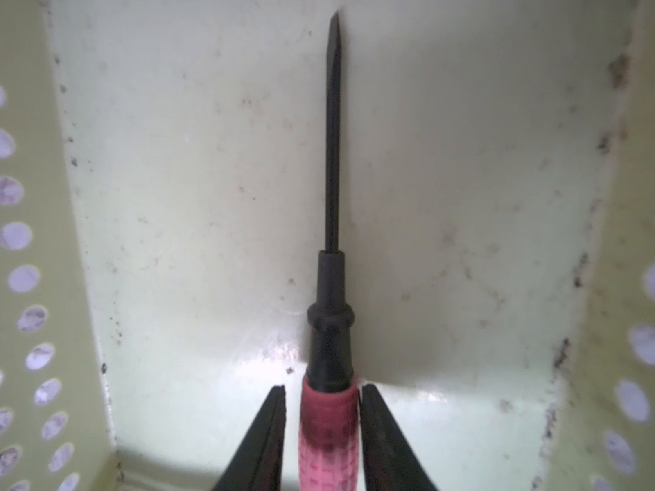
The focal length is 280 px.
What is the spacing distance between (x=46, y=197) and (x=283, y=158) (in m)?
0.09

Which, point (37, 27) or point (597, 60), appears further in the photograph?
point (37, 27)

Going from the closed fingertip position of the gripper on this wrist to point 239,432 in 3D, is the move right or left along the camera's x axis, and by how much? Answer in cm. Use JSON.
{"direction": "left", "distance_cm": 3.6}

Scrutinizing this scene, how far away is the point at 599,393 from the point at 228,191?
130 mm

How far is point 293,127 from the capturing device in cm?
9.1

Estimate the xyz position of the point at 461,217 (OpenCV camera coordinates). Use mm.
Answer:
(43, -8, 89)

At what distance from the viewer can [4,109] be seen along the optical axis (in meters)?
0.09

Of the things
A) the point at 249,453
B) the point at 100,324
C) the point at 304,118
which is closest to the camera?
the point at 249,453

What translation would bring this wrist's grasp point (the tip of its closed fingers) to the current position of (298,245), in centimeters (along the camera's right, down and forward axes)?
(-0.8, -4.9, 0.5)

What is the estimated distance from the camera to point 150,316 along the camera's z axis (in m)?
0.12

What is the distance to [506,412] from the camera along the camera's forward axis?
0.326ft

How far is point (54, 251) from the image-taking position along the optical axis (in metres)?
0.11

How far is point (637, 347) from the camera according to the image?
0.235ft

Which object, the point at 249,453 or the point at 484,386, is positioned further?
the point at 484,386

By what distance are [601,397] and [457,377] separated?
0.04 m

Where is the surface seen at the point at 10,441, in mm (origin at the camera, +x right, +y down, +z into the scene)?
(-115, 66, 98)

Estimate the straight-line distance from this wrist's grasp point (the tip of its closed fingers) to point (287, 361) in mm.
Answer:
21

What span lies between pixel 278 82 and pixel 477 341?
0.10 metres

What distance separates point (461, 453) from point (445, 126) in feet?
0.36

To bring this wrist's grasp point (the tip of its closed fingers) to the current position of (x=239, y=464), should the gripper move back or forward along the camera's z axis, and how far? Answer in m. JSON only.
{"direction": "back", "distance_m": 0.032}

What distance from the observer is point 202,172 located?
0.10 m

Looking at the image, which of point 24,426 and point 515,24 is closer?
point 515,24

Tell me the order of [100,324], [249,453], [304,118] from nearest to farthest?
[249,453] → [304,118] → [100,324]

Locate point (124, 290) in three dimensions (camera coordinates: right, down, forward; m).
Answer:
(-0.087, 0.018, 0.117)

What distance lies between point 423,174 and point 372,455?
0.08m

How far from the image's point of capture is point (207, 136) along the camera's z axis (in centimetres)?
9.7

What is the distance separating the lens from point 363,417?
0.09 metres
